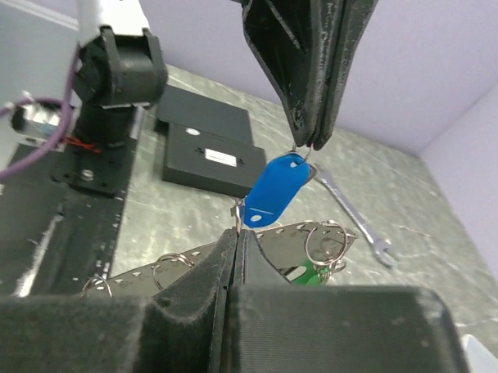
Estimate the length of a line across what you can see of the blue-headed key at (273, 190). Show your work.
Actual span ≈ 1.9 cm
Endpoints: (259, 179), (289, 203)
Apparent span = √((289 - 259)² + (203 - 179)²) = 38 px
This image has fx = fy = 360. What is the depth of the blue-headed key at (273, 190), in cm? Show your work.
Depth = focal length · actual span / apparent span = 360 · 1.9 / 38 = 18.0 cm
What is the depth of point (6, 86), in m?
0.456
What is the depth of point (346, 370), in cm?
2.9
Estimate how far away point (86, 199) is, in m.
0.401
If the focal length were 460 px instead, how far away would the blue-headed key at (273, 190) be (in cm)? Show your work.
Depth = focal length · actual span / apparent span = 460 · 1.9 / 38 = 23.0 cm
